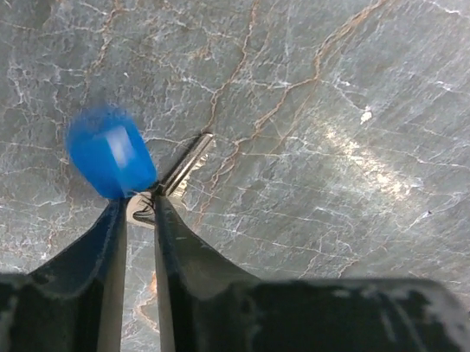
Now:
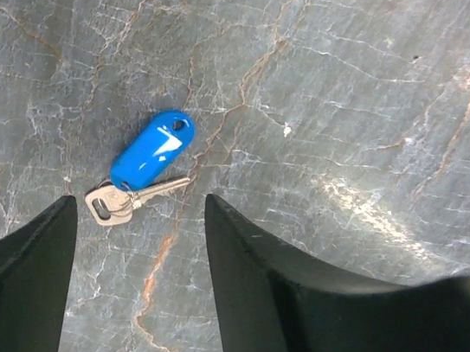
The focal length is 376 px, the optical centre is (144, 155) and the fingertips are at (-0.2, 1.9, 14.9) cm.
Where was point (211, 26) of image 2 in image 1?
out of view
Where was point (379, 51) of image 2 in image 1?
out of view
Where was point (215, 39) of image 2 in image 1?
out of view
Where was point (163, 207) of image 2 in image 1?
[185, 198]
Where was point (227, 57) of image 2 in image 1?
[307, 9]
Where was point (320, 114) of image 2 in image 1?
[418, 98]
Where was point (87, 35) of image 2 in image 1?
out of view
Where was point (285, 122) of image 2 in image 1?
[366, 105]
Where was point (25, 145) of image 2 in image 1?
[7, 116]
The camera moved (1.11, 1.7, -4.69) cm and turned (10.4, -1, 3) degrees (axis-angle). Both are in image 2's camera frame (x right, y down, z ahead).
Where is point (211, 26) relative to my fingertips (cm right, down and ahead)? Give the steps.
Same point in image 1: out of view, so can't triangulate
Depth ≈ 14.9 cm
Right of the camera = (x - centre x) × depth / focal length = (211 - 144) × 14.9 / 376 = 2.7 cm
Down from the camera = (y - centre y) × depth / focal length = (26 - 155) × 14.9 / 376 = -5.1 cm
From the fingertips = (right, down, depth) - fingertips = (2.7, -5.1, 14.9) - (-0.2, 1.9, 14.9) = (2.9, -7.0, 0.0) cm
Would closing now pinch that exact spot? no
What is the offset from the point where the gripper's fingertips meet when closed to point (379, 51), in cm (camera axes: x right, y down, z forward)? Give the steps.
Same point in image 1: out of view, so can't triangulate
Depth ≈ 15.4 cm
Right of the camera ≈ 9.8 cm
Down from the camera ≈ -4.3 cm
From the fingertips = (right, down, depth) - fingertips = (9.8, -4.3, 15.4) - (-0.2, 1.9, 14.9) = (10.0, -6.2, 0.5) cm
Would closing now pinch that exact spot? no
